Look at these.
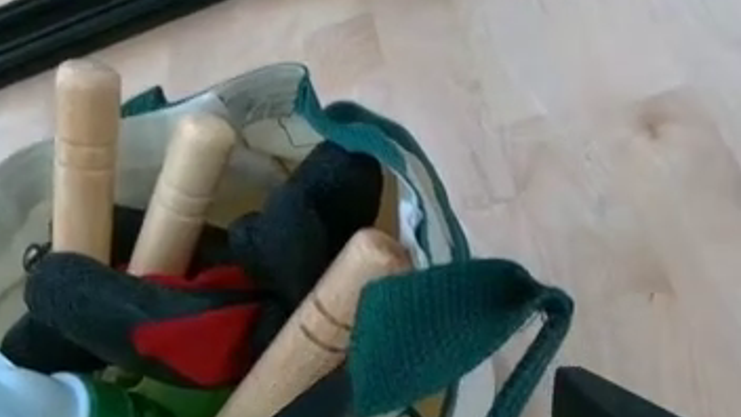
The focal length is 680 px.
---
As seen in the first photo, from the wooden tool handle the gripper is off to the right.
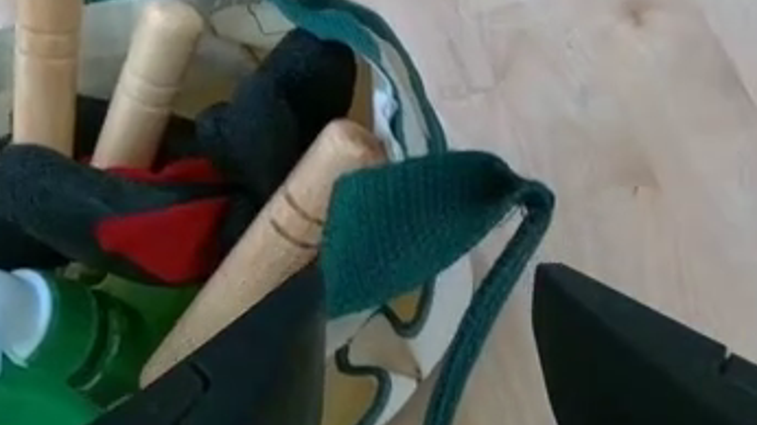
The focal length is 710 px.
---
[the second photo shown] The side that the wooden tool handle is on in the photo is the left.
